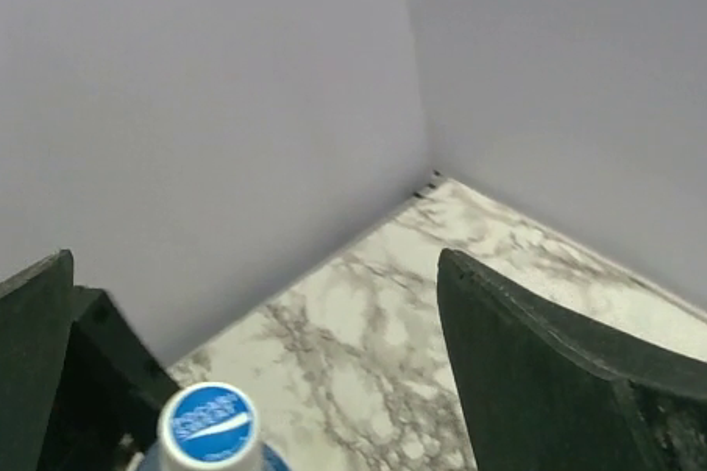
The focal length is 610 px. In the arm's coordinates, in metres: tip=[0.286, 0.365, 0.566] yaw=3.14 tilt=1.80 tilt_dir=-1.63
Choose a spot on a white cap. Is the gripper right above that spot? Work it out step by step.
White cap: pixel (208, 423)
Where the gripper would land: below the picture
Error right in the picture ≈ -0.029 m
Error up in the picture ≈ -0.003 m
Picture right, in the arm's axes = (cos(yaw), sin(yaw)) = (cos(3.14), sin(3.14)) = (-1.000, 0.002)
Picture up, in the arm's axes = (-sin(yaw), cos(yaw)) = (-0.002, -1.000)
Move = error right × picture right + error up × picture up = -0.029 × (-1.000, 0.002) + (-0.003) × (-0.002, -1.000) = (0.029, 0.003) m
Goal = tip + move = (0.286, 0.365) + (0.029, 0.003) = (0.315, 0.368) m
Distance to move = √(0.029² + 0.003²) = 0.029 m
Lined up (within 0.02 m)? 0.029 ≥ 0.02, so no
